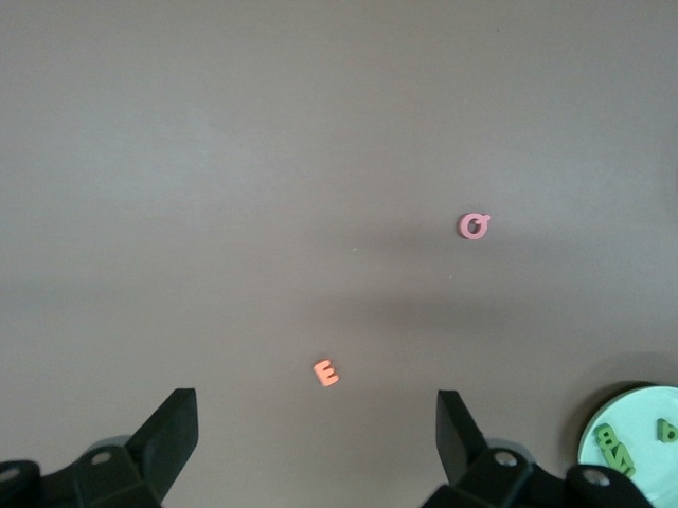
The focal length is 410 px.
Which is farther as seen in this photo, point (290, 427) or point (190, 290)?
point (290, 427)

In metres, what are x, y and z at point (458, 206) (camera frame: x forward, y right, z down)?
(0.507, 0.143, -0.064)

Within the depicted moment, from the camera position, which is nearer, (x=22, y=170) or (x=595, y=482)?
(x=595, y=482)

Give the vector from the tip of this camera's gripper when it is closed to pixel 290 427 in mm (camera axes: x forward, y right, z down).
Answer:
(372, -57, 159)

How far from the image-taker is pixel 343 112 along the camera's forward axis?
1.585 feet

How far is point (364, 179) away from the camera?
49.6 centimetres

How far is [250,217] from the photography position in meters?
0.495

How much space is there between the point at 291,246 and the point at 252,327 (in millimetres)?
114

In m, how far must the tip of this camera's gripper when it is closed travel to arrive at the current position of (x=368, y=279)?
0.354

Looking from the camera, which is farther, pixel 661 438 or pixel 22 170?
pixel 661 438

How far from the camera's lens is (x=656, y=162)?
0.512 m

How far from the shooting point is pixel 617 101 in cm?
49.9

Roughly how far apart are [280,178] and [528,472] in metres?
0.434

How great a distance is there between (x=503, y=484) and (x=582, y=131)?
0.525 m

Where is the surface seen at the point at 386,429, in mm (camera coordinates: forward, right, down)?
(543, 58, 227)

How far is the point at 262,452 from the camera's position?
0.539 m

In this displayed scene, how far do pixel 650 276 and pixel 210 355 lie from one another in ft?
1.901

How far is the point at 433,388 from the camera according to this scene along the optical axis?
53.9 centimetres

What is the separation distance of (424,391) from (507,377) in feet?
0.372

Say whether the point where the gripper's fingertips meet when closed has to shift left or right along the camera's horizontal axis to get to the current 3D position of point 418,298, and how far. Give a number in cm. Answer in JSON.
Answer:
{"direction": "right", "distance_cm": 10.7}

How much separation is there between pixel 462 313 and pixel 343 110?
0.292 metres

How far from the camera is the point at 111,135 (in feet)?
1.550

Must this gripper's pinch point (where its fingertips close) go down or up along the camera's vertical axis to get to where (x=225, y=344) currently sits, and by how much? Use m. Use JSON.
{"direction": "down", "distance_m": 0.046}

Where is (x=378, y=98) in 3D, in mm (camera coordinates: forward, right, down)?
(483, 43, -188)

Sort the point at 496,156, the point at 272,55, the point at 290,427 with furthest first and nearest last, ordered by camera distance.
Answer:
the point at 290,427 → the point at 496,156 → the point at 272,55

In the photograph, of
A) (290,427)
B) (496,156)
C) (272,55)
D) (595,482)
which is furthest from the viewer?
(290,427)

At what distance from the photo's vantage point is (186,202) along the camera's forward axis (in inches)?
19.21
